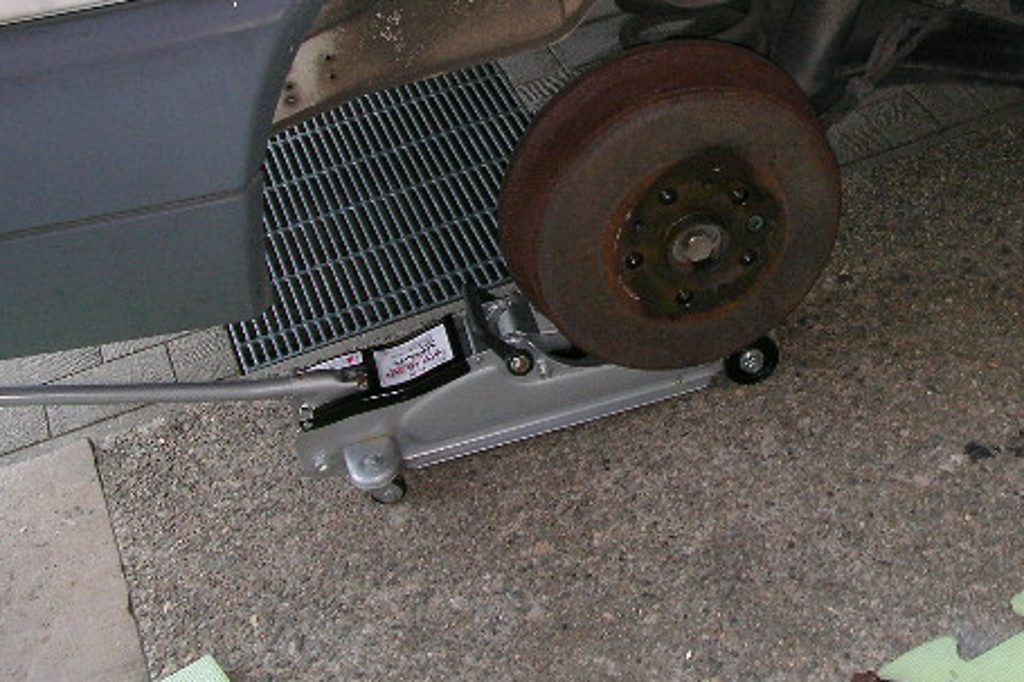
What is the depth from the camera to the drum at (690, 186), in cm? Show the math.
Opposite edges: (499, 205), (841, 205)
Real size across the view ≈ 30.4 cm
Apparent size = 841 - 499 = 342 px
Focal length ≈ 1580 px
Depth = focal length × real size / apparent size = 1580 × 30.4 / 342 = 140.4 cm
